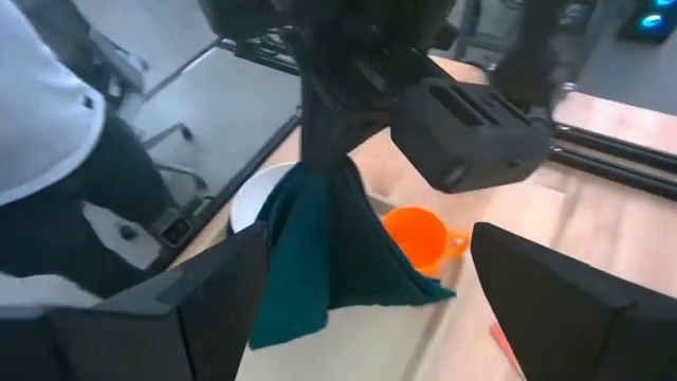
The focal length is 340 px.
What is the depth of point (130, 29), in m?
2.97
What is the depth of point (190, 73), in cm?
248.8
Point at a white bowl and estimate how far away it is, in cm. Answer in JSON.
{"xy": [250, 197], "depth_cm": 50.8}
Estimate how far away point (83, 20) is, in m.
1.25
